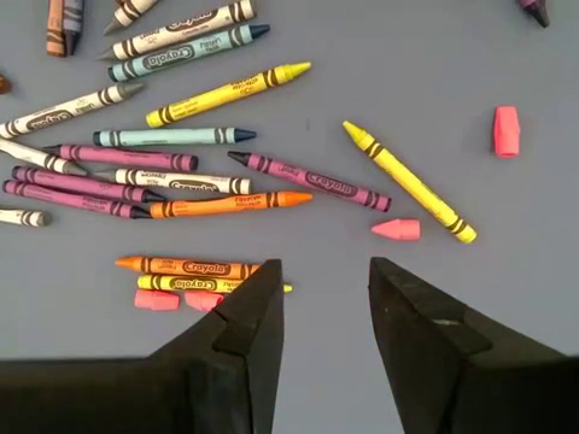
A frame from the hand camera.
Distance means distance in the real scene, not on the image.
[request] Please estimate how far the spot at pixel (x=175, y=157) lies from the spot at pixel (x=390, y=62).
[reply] ~12.4 centimetres
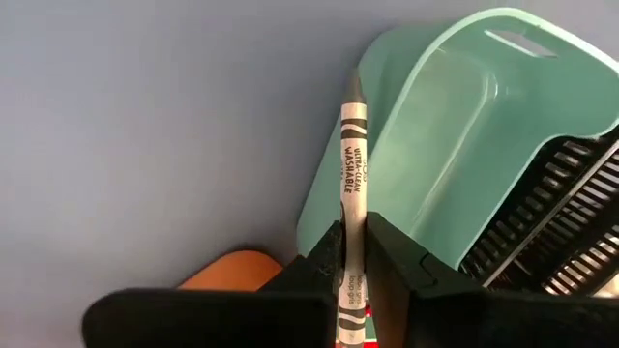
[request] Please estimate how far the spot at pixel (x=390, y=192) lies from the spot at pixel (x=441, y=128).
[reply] ~4.9 centimetres
